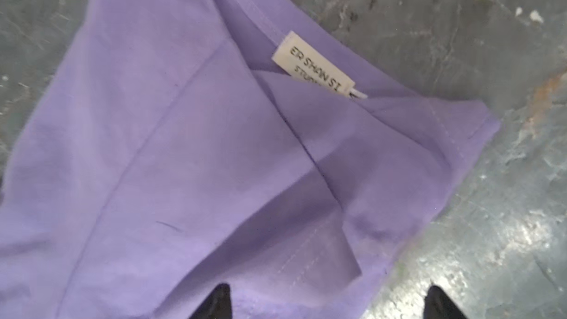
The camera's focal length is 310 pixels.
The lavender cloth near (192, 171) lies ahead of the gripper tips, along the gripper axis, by 0.064 meters.
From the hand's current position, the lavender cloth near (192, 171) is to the left.
